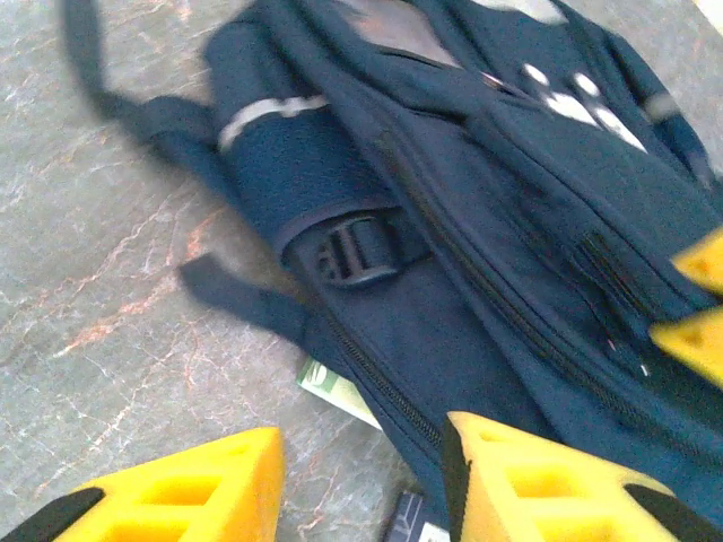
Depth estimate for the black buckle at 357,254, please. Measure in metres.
0.20 m
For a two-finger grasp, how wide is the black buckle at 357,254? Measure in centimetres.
4 cm
